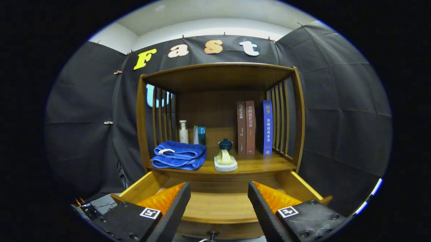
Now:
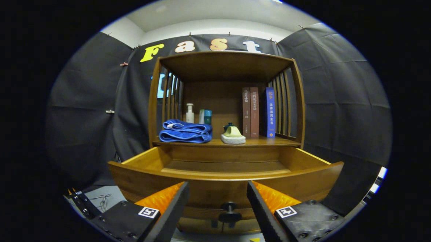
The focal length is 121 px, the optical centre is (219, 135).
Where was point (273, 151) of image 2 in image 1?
[267, 173]
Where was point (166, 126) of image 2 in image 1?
[158, 152]
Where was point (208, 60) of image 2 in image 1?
[199, 74]
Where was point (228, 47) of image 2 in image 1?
[224, 49]
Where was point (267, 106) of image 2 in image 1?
[264, 121]
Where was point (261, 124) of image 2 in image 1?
[257, 141]
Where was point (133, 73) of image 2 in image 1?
[128, 82]
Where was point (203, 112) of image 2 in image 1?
[197, 129]
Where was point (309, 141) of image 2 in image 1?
[310, 148]
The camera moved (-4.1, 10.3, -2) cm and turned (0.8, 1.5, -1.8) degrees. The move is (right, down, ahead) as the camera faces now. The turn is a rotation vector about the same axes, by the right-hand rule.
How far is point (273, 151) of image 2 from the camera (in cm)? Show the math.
Match in image 1: (267, 173)
Lens distortion: too large to triangulate
Depth by eye ≈ 48.1 cm
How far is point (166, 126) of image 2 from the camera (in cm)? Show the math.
Match in image 1: (158, 152)
Lens distortion: too large to triangulate
Depth by eye ≈ 40.6 cm
